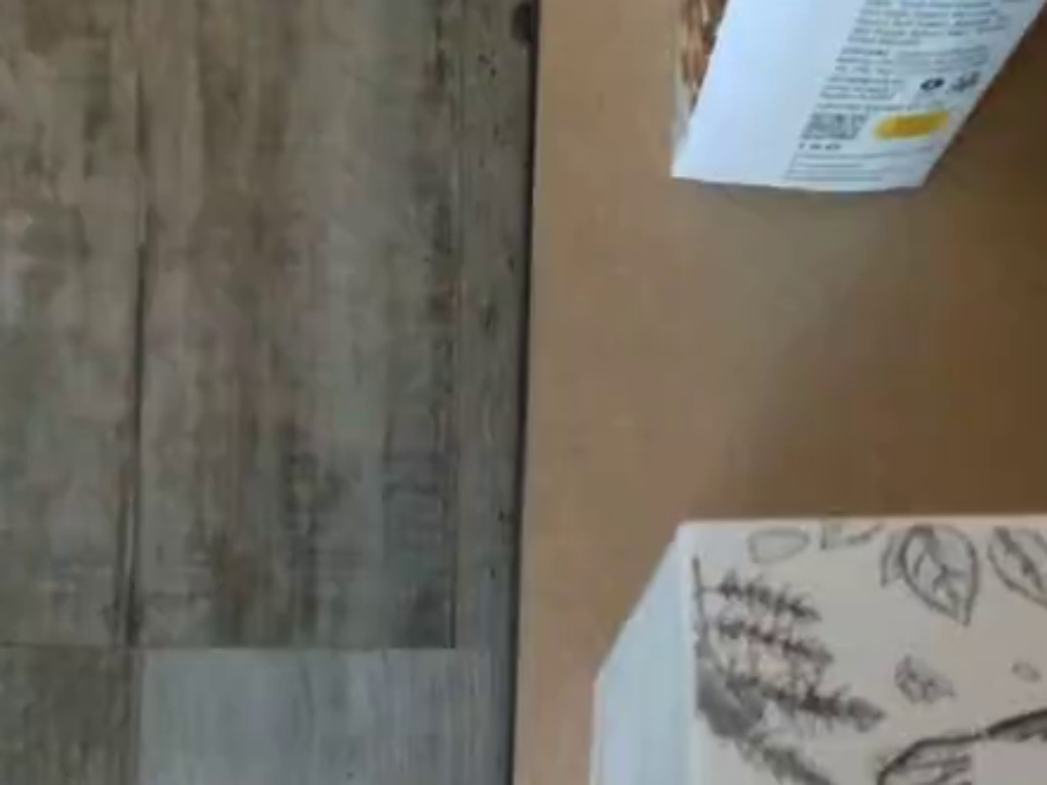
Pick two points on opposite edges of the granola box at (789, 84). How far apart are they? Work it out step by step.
Real size ≈ 6.2 cm
Endpoints: (677, 84), (989, 84)
Size in the image = 989 - 677 = 312 px
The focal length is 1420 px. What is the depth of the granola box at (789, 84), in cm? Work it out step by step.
Depth = focal length * real size / size in the image = 1420 * 6.2 / 312 = 28.2 cm
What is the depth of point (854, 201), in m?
0.328
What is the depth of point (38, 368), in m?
0.388
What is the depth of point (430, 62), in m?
0.408
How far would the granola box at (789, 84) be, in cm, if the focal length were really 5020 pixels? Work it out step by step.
Depth = focal length * real size / size in the image = 5020 * 6.2 / 312 = 99.8 cm
